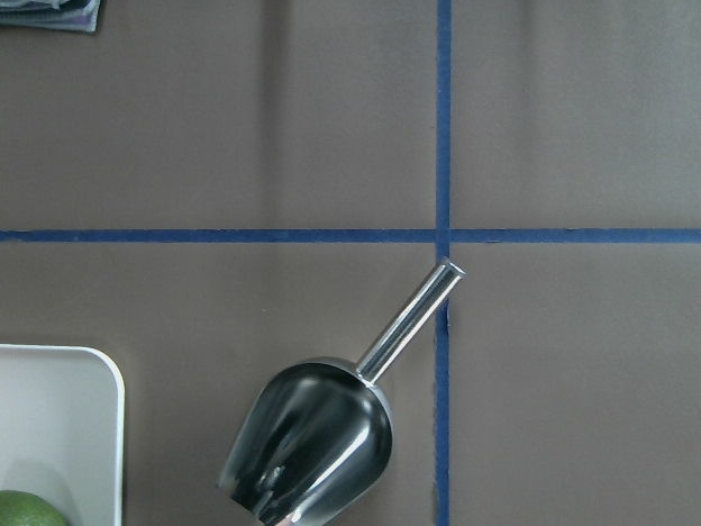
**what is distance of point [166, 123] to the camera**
Point [166, 123] sits about 41.1 cm away.

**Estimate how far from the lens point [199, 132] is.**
It's about 40.7 cm away.

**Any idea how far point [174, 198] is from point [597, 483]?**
Estimated: 37.5 cm.

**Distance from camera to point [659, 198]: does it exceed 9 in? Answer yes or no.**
yes

